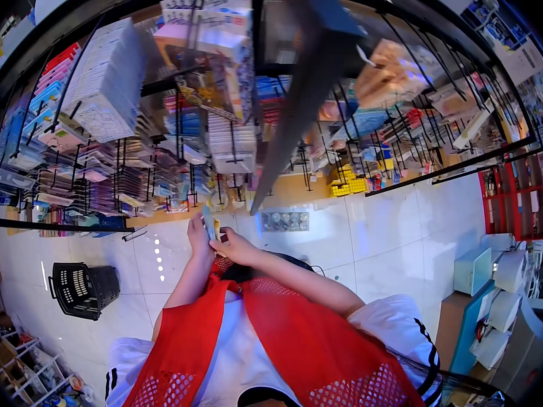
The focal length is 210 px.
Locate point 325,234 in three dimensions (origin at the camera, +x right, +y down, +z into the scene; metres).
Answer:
(0.486, 0.278, 1.833)

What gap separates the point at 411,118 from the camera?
51.3cm

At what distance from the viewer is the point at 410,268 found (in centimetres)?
145.9

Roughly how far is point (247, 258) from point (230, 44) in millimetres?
363

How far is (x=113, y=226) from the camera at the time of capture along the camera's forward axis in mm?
949

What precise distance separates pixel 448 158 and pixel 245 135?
930 millimetres

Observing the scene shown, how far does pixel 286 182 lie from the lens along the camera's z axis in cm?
134.3

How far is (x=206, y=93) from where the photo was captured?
329 millimetres

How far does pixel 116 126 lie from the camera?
0.233m

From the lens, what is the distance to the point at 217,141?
0.403m

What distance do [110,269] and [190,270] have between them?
1041mm

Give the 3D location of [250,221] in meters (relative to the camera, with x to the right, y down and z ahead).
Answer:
(-0.131, 0.111, 1.310)

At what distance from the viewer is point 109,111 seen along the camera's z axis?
7.81 inches

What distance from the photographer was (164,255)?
9.446 feet

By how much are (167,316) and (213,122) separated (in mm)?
374

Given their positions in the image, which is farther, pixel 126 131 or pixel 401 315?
pixel 126 131

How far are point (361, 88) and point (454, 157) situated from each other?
2.469 ft

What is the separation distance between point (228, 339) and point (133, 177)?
741 millimetres

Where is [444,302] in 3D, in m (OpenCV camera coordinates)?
(1.790, 1.016, 1.404)
